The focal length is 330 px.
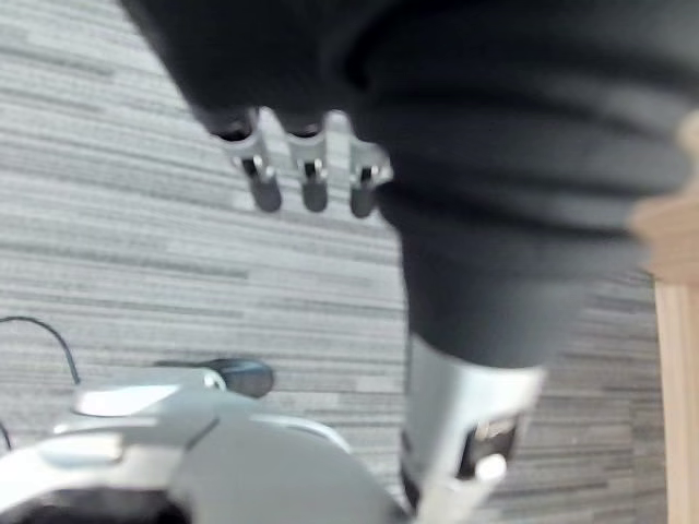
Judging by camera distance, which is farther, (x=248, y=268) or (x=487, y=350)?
(x=248, y=268)

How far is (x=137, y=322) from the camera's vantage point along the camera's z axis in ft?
1.740

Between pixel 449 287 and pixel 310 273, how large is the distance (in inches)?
22.38

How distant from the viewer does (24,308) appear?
489mm

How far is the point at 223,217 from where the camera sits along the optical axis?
594 mm

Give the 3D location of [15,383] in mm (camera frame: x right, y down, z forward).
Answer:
(-493, 168, 471)

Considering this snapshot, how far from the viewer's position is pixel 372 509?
4.17 inches

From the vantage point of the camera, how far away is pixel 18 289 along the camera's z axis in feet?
1.606

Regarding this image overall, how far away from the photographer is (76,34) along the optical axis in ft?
1.876

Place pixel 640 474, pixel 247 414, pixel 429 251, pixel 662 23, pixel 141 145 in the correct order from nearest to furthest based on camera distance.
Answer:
1. pixel 662 23
2. pixel 429 251
3. pixel 247 414
4. pixel 141 145
5. pixel 640 474

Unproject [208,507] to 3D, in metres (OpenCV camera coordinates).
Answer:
(-0.047, 0.076, 0.104)

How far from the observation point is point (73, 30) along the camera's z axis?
571mm

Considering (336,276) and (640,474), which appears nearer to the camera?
(336,276)

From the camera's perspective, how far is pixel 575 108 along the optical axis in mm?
45

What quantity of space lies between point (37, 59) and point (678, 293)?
1.464m

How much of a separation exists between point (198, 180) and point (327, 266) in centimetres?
27.5

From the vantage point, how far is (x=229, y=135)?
0.365 ft

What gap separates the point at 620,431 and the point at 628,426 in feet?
0.100

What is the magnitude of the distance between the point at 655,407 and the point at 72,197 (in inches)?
53.27

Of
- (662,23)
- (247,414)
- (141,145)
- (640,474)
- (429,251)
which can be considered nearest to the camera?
(662,23)

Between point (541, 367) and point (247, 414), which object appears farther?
point (247, 414)

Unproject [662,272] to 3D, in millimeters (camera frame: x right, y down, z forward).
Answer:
(793, 12, 862)
